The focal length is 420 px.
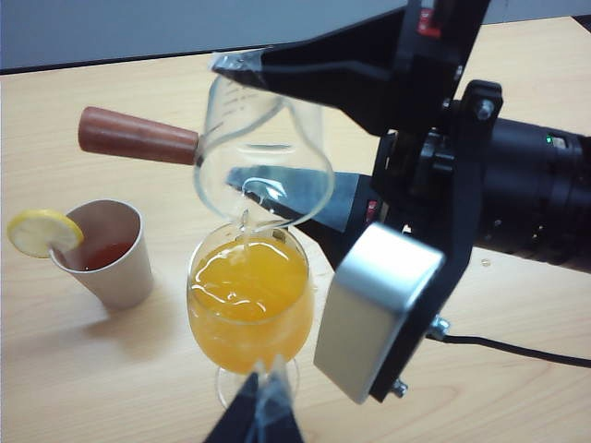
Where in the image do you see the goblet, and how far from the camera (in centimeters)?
[247,304], 22.6 centimeters

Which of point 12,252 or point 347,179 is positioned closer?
point 347,179

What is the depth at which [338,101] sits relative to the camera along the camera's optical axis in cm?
15.4

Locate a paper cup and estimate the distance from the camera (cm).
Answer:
[107,255], 41.3 cm

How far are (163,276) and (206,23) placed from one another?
65.82 inches

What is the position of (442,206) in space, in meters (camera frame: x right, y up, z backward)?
(0.049, 0.006, -0.149)

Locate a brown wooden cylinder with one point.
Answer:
(138, 137)

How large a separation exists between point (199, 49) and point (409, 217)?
6.472ft

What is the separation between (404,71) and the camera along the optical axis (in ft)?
0.436

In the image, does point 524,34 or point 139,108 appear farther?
point 524,34

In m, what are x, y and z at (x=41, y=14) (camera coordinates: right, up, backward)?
(-1.004, 0.799, -1.601)

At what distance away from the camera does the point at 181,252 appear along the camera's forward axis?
0.459 metres

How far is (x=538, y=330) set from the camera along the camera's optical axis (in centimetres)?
42.9

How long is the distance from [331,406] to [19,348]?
291 mm

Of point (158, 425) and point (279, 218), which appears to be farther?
point (158, 425)

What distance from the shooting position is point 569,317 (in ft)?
1.443

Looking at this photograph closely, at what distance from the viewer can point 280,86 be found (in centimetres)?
16.2

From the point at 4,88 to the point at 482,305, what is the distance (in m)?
0.697

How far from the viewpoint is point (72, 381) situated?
1.230ft

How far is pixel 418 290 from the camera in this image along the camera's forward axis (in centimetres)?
10.3
